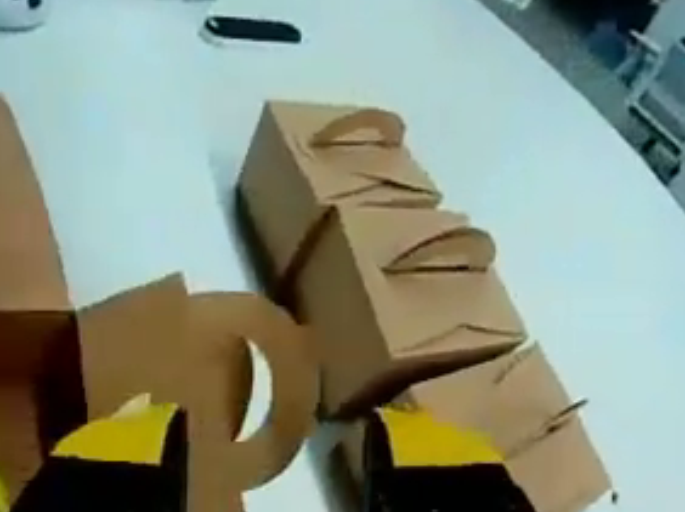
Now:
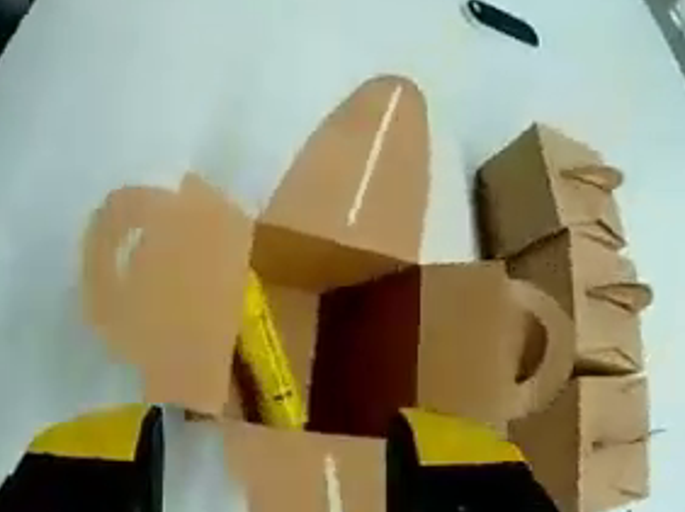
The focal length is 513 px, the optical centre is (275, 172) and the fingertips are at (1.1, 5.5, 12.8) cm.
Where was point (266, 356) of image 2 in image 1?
out of view
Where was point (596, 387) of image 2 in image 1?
[450, 388]
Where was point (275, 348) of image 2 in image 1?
out of view
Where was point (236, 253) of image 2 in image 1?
out of view
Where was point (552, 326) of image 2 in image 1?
[275, 334]
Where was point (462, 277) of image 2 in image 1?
[124, 312]
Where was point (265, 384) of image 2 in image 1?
out of view
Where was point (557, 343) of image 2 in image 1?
[282, 362]
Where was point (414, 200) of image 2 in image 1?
[28, 228]
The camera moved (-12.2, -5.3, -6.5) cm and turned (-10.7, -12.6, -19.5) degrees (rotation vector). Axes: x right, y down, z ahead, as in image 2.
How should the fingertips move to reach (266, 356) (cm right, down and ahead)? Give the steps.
Match in image 1: out of view, so can't triangulate
Depth by eye ≈ 27.1 cm
Right of the camera ≈ -0.5 cm
Down from the camera ≈ 10.2 cm
From the fingertips = (right, down, depth) − fingertips = (-0.5, 10.2, 27.1) − (1.1, 5.5, 12.8) = (-1.6, 4.7, 14.3) cm
Is that point where the fingertips would close? no
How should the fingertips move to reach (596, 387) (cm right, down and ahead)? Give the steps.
Match in image 1: (450, 388)
Lens distortion: too large to triangulate
Depth by eye ≈ 26.8 cm
Right of the camera ≈ 21.2 cm
Down from the camera ≈ 14.2 cm
From the fingertips = (right, down, depth) − fingertips = (21.2, 14.2, 26.8) − (1.1, 5.5, 12.8) = (20.1, 8.7, 14.0) cm
Is that point where the fingertips would close? no
